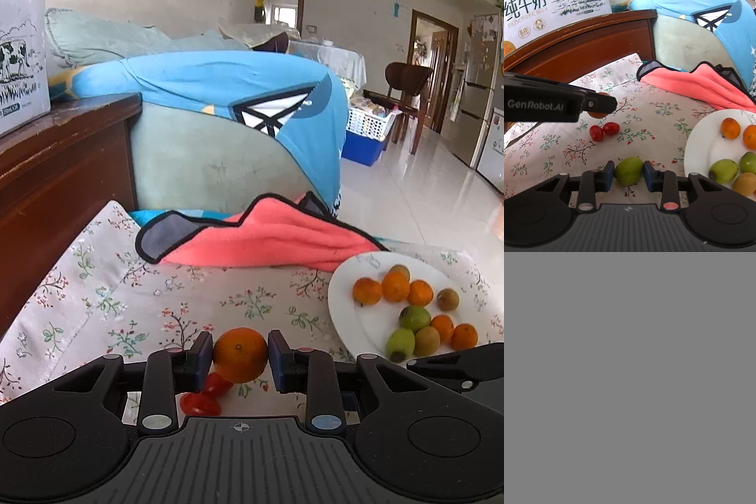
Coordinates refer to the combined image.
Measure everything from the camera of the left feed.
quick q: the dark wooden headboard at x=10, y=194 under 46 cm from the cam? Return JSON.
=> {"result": true}
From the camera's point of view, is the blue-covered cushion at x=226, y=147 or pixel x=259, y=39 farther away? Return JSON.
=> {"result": "pixel x=259, y=39"}
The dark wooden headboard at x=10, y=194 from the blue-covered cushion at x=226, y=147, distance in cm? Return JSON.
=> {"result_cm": 28.2}
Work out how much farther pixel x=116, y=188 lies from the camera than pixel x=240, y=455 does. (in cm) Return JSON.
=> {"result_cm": 32.9}
